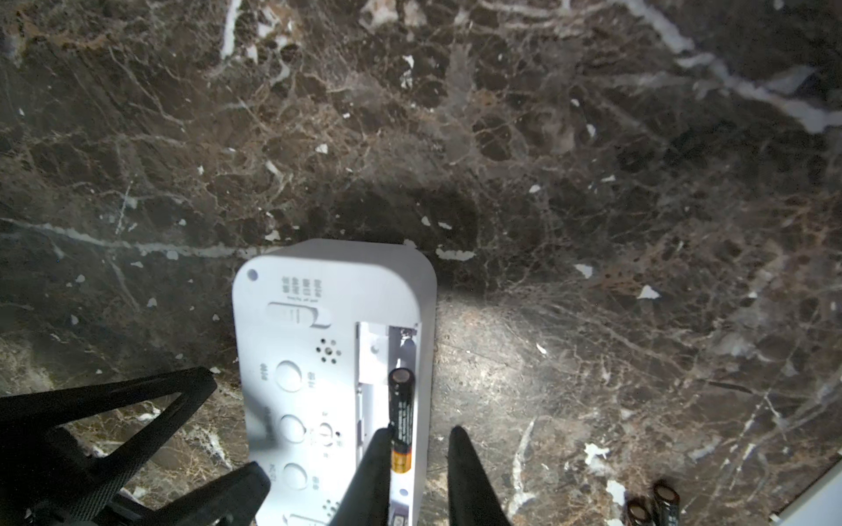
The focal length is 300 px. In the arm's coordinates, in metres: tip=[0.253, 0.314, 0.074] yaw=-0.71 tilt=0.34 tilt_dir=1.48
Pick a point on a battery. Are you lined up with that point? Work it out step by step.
Battery: pixel (401, 409)
Where the gripper would land: (441, 352)
Offset right in the image ≈ -0.009 m
Offset up in the image ≈ -0.001 m
Image right, in the arm's axes = (cos(yaw), sin(yaw)) = (cos(-0.71), sin(-0.71)) = (0.758, -0.652)
Image up, in the arm's axes = (-sin(yaw), cos(yaw)) = (0.652, 0.758)
Move = offset right × image right + offset up × image up = -0.009 × (0.758, -0.652) + (-0.001) × (0.652, 0.758) = (-0.007, 0.005) m
New position = tip + move = (0.253, 0.314) + (-0.007, 0.005) = (0.246, 0.319) m
Length of the move = √((-0.007)² + 0.005²) = 0.009 m
Lined up (within 0.02 m)? 0.009 < 0.02, so yes
